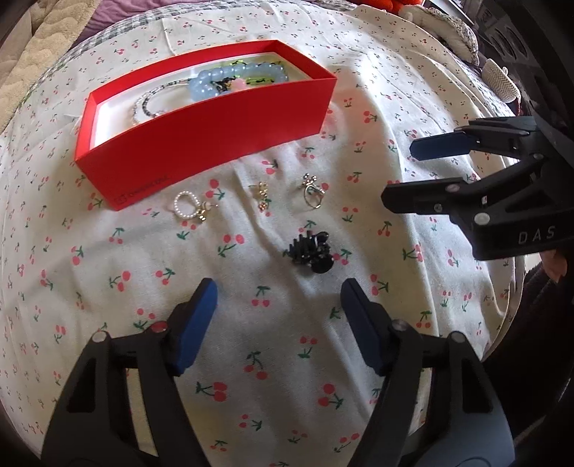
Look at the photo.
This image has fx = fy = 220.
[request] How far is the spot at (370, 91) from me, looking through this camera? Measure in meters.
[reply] 0.184 m
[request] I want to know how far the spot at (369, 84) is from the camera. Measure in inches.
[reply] 8.2 in
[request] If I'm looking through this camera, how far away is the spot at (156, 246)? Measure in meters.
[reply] 0.123 m
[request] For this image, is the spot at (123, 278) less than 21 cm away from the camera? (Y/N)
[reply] Y
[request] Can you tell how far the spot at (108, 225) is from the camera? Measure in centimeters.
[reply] 11.8 cm
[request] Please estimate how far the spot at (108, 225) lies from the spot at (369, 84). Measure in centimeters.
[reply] 29.6 cm
